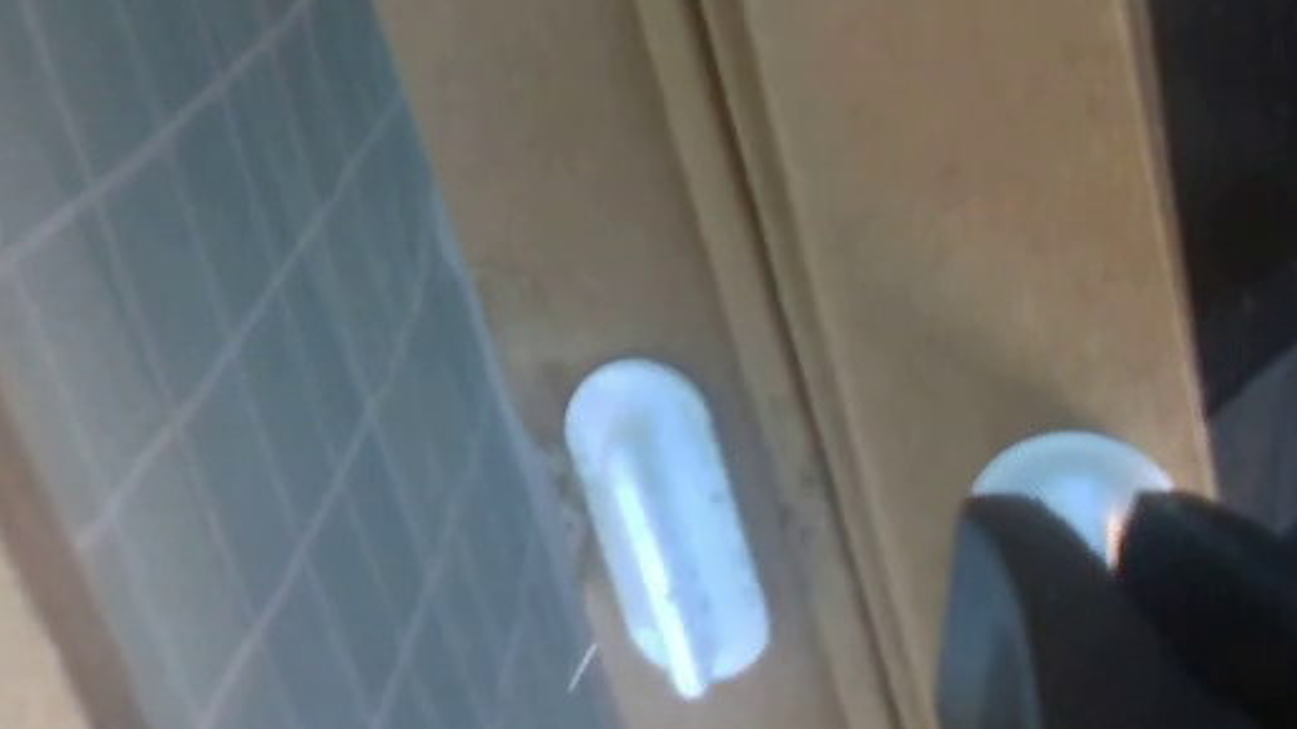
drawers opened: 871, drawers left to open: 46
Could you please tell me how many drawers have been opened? 871 drawers have been opened.
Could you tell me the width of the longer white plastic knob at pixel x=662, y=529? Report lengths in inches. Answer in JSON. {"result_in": 0.6}
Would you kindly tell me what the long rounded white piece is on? On a tan panel.
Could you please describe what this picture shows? A close, tilted view of tan panels with a long rounded white fitting and another white piece partly hidden by dark gripper fingers, beside a grey-blue surface with pale crossing lines.
